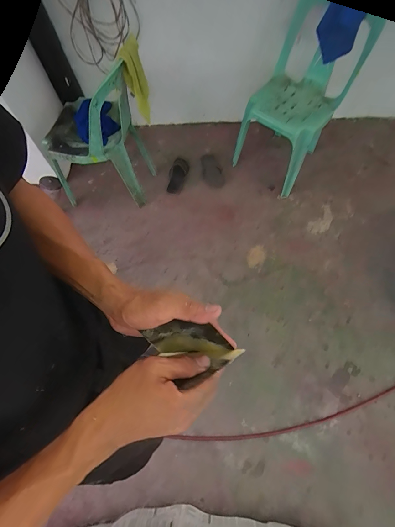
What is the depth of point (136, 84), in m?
1.115
